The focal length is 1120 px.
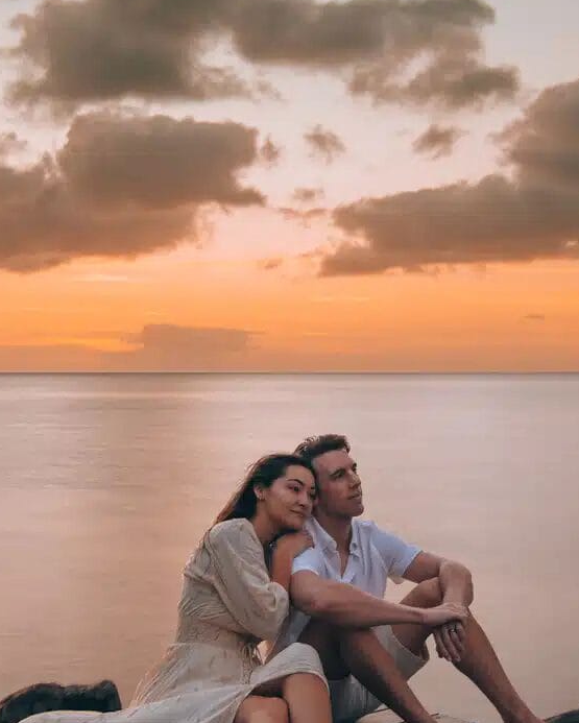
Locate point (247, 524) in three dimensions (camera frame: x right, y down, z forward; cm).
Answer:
(-17, 66, 453)

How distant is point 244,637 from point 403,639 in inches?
32.6

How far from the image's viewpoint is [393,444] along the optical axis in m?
41.4

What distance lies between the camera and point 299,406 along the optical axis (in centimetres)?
7937

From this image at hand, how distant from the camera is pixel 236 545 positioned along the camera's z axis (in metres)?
4.46

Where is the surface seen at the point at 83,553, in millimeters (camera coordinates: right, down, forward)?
(-3234, 3023, 17520)

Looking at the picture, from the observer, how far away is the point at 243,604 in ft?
14.5

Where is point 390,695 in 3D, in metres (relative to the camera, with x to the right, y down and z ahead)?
(0.42, 1.38, 4.57)

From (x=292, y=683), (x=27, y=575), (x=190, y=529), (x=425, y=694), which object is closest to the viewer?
(x=292, y=683)

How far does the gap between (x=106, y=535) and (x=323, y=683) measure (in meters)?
15.4

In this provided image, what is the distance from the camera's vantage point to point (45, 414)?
6536 centimetres

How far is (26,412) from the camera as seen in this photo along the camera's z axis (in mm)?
67621

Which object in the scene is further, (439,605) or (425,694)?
(425,694)

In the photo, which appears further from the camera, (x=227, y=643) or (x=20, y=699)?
(x=20, y=699)

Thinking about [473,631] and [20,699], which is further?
[20,699]

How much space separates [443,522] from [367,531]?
1680 centimetres

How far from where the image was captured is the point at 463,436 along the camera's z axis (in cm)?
4700

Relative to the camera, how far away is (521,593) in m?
14.4

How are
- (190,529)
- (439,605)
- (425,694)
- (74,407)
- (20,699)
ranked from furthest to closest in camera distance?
1. (74,407)
2. (190,529)
3. (425,694)
4. (20,699)
5. (439,605)

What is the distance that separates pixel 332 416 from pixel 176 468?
114 ft

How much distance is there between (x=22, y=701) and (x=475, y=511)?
17.0m

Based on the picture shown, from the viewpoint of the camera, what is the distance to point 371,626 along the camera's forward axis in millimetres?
4524

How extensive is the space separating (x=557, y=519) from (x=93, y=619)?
11442mm
